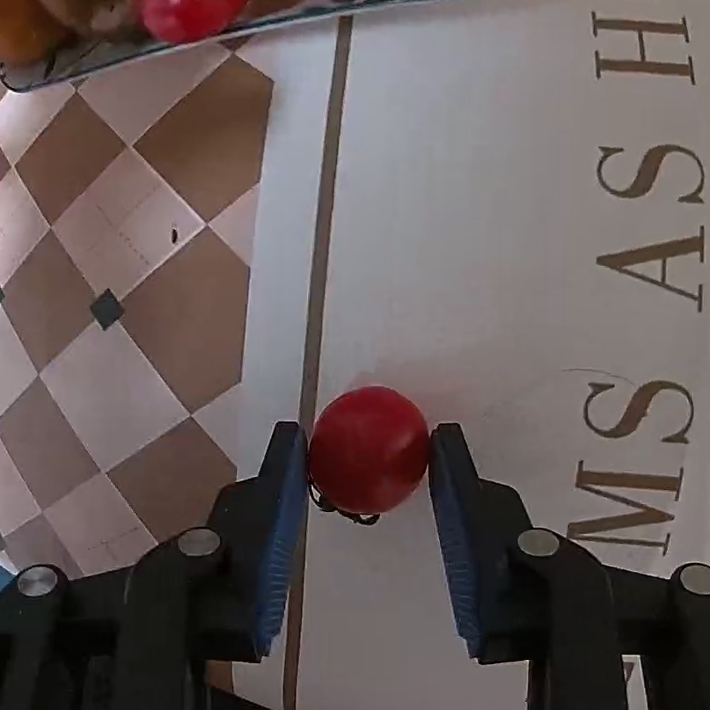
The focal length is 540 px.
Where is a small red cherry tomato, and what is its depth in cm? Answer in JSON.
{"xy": [370, 449], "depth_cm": 11.9}
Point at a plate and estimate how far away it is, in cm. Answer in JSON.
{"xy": [370, 3], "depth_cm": 11.7}
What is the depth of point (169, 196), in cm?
17.0
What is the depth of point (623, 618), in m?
0.065
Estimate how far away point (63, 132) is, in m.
0.195
